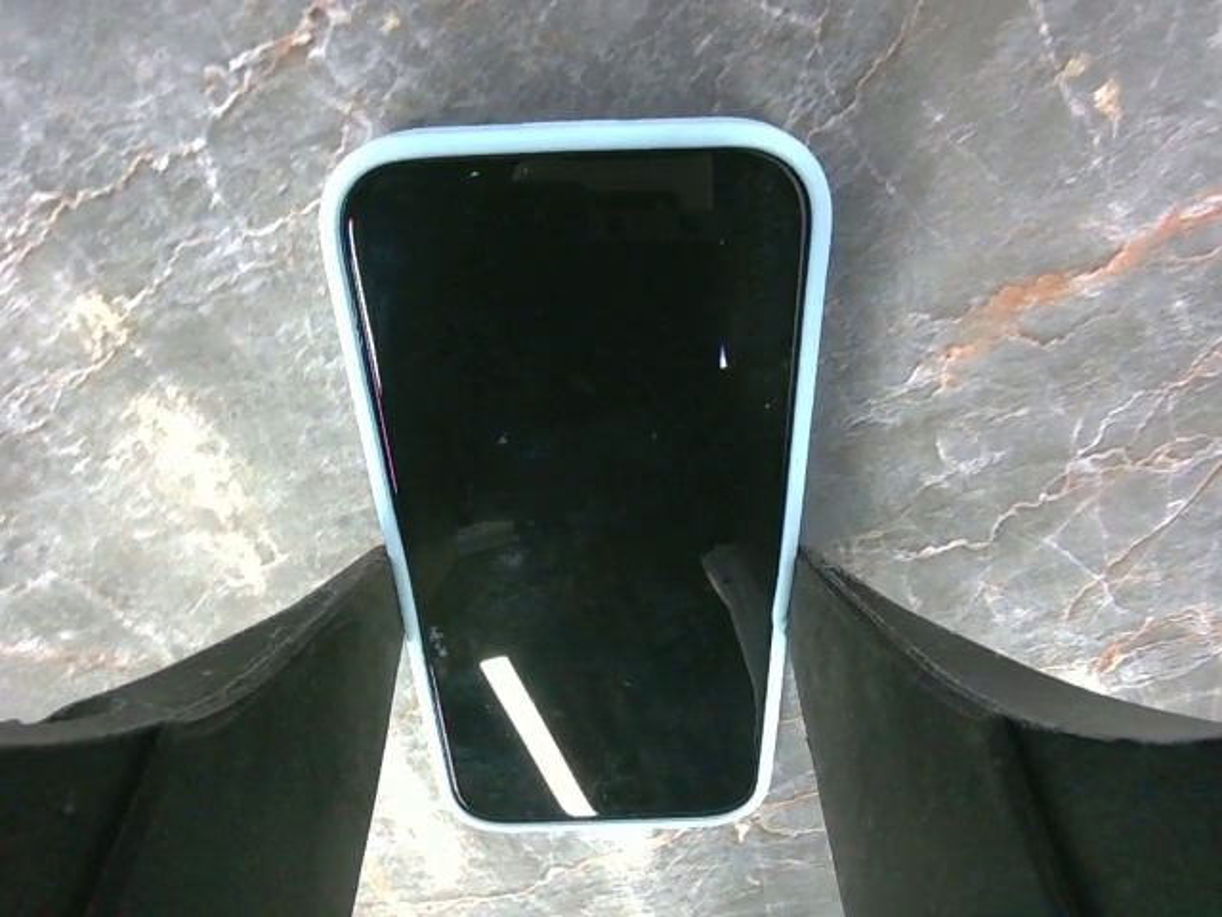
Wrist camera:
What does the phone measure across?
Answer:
Probably around 8 cm.
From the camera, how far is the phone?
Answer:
Looks like 12 cm.
